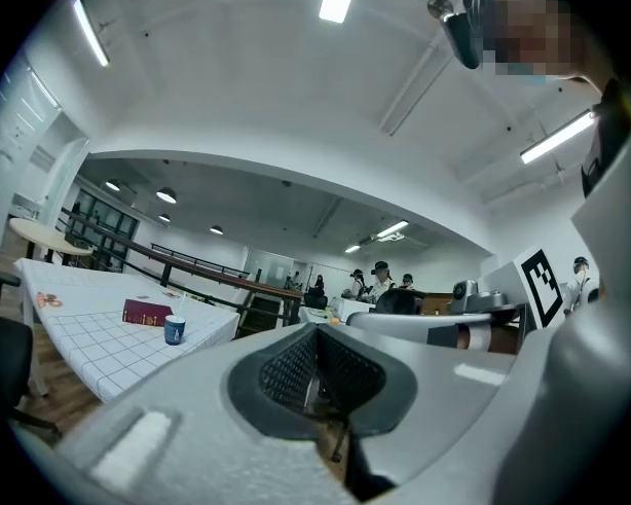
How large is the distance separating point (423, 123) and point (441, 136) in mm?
381

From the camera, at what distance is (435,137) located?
1706mm

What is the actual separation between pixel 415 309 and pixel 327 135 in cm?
205.8

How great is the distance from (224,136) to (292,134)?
818 mm

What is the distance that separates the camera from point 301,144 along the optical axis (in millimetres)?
1576

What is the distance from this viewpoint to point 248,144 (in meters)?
1.45

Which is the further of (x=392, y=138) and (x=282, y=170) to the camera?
(x=392, y=138)

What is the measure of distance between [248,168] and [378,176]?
150.5 centimetres

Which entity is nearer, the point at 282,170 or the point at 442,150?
the point at 282,170

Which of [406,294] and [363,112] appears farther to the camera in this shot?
[363,112]

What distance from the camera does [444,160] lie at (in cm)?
199.2

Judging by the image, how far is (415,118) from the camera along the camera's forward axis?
1.55 meters

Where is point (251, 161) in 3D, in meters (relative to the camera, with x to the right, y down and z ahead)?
(-0.665, -0.938, 1.407)

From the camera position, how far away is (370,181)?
162.4 cm

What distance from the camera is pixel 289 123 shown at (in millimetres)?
1624

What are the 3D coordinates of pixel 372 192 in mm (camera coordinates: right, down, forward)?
(625, -651, 1586)

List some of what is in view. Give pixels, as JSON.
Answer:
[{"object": "cup", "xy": [176, 330]}]

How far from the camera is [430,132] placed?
1662mm
